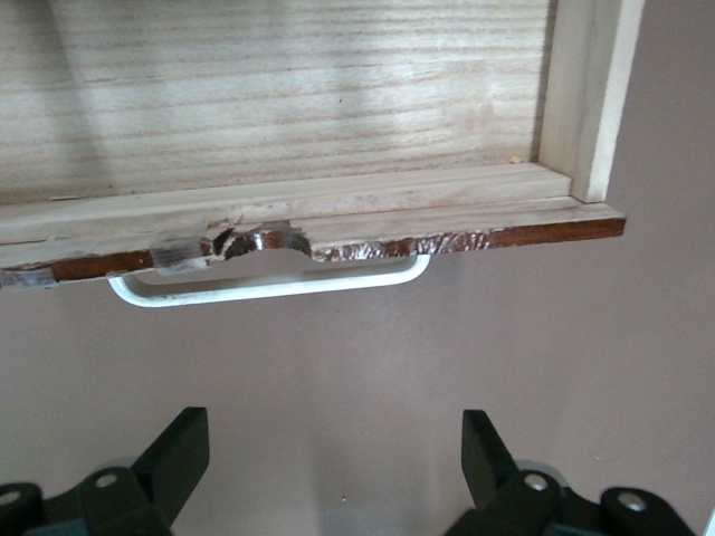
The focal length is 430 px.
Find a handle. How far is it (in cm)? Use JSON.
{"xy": [142, 295], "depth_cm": 21.7}
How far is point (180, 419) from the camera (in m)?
0.141
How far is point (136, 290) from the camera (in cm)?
21.6
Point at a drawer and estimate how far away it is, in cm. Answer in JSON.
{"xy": [180, 136], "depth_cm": 21.7}
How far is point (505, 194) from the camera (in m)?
0.208
